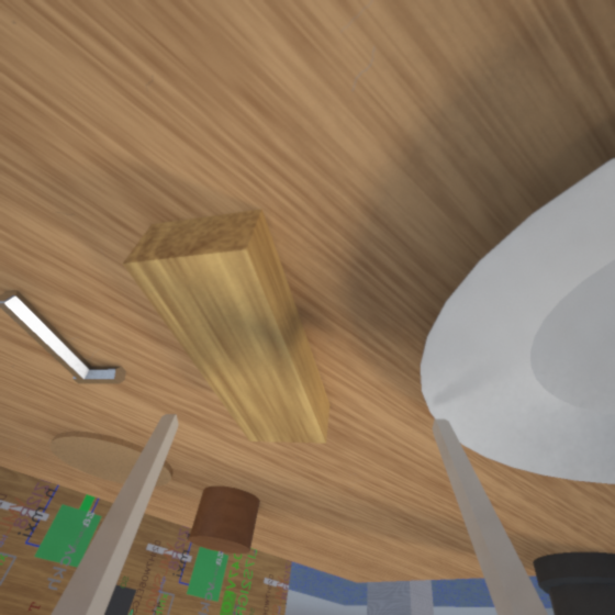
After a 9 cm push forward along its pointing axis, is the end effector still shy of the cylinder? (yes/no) no
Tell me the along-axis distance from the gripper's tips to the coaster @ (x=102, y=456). 8.7 cm
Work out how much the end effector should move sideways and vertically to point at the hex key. left 11.4 cm / up 0.6 cm
